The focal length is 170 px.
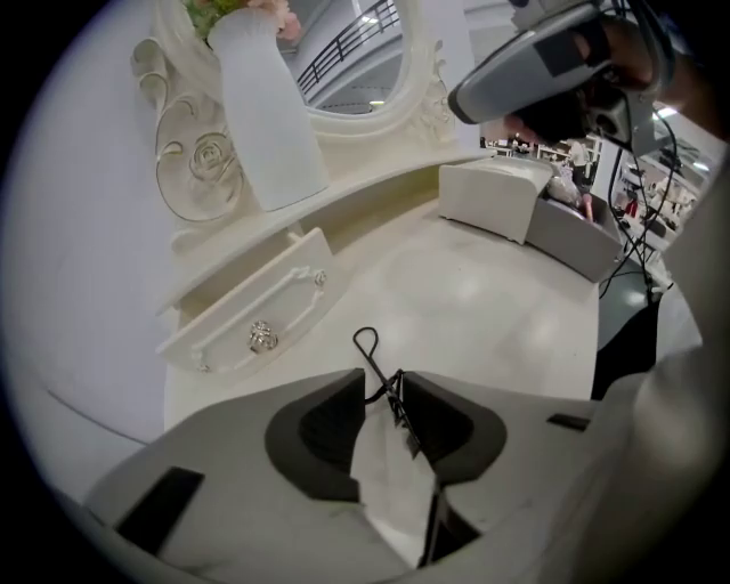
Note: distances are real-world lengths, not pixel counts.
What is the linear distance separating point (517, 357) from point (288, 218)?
0.23 metres

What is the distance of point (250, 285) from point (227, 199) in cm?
18.9

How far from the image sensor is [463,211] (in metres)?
0.23

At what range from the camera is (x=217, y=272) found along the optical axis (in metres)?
0.12

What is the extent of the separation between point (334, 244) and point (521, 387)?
0.28 metres

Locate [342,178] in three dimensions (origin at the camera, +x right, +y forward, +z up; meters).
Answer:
(-0.045, 0.220, 0.155)

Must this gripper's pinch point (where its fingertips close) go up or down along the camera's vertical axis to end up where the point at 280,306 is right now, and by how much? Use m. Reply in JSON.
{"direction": "up", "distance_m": 0.038}

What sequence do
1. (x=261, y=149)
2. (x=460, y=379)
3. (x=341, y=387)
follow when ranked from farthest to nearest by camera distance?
(x=261, y=149) > (x=460, y=379) > (x=341, y=387)

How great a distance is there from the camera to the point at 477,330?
12.5 centimetres

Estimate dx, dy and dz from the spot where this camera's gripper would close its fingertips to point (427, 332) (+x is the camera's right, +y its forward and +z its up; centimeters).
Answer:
(3.5, 2.5, 1.6)

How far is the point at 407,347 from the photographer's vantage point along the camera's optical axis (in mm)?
130

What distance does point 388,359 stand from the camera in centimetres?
12.6

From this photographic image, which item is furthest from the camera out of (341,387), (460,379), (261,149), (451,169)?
(451,169)

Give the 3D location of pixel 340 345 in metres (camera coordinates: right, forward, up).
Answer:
(-0.029, 0.142, -0.050)

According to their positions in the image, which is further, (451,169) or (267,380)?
(451,169)

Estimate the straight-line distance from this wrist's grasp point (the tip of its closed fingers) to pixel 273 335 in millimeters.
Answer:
85

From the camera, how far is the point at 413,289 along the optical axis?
0.557 feet

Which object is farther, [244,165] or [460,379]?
[244,165]

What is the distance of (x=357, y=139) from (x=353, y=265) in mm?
232

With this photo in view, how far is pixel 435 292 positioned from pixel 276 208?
190 millimetres

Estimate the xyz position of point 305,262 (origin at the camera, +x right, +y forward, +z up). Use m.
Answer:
(-0.056, 0.132, 0.020)

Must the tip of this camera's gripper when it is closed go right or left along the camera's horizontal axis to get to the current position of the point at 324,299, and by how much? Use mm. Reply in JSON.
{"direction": "left", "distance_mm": 55}

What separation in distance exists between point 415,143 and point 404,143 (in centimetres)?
4.1

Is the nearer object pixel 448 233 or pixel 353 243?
pixel 448 233

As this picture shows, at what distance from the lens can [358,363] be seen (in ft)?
0.42

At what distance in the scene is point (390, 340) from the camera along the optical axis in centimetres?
13.6

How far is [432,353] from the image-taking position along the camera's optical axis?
122mm
